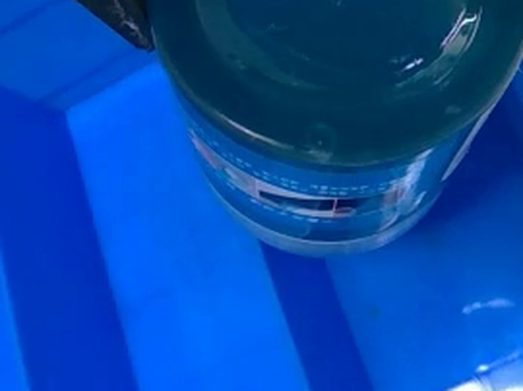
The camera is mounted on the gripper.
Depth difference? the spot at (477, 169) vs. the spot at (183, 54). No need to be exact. approximately 128 millimetres
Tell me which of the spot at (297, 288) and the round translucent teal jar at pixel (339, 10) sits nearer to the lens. the round translucent teal jar at pixel (339, 10)
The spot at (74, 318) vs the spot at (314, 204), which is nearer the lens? the spot at (314, 204)
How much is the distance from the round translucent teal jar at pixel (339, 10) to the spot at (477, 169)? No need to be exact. approximately 142 millimetres
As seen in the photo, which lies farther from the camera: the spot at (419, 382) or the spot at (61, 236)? the spot at (61, 236)
